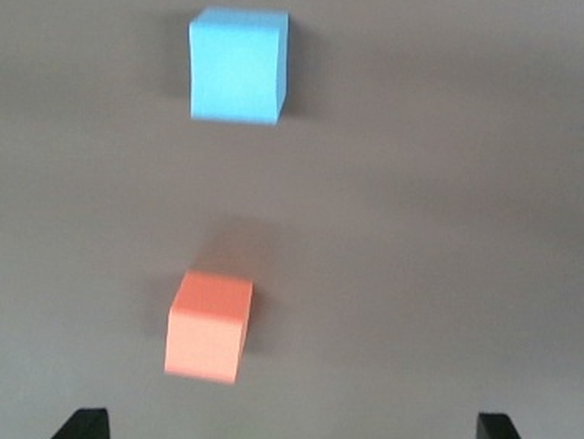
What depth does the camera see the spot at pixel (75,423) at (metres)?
about 0.145 metres
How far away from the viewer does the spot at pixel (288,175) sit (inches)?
about 20.1 inches
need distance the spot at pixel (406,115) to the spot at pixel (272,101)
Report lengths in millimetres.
about 116 millimetres
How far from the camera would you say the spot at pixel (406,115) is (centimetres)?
about 47.9 centimetres
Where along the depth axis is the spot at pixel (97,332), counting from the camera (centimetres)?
about 60.7 centimetres
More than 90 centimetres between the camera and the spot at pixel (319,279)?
nope
